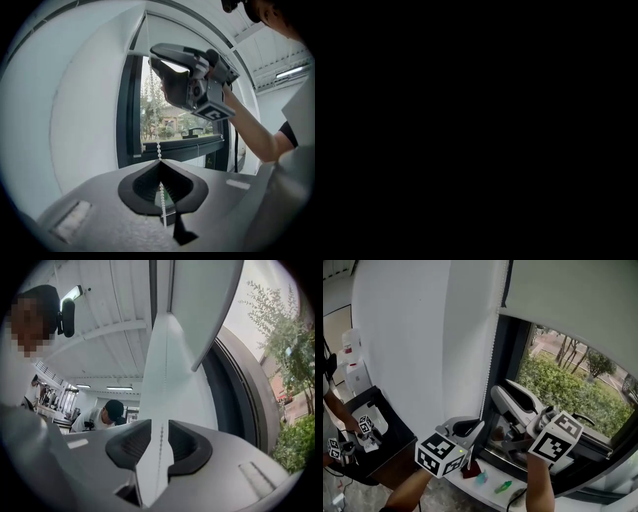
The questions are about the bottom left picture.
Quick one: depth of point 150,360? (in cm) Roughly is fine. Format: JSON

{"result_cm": 29}

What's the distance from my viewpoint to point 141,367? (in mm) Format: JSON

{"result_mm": 2437}

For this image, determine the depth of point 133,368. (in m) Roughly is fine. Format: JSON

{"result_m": 2.50}

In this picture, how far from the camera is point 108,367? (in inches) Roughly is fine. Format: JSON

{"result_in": 98}

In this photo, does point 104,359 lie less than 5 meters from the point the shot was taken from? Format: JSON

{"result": true}

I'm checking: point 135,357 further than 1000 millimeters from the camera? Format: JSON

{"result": true}

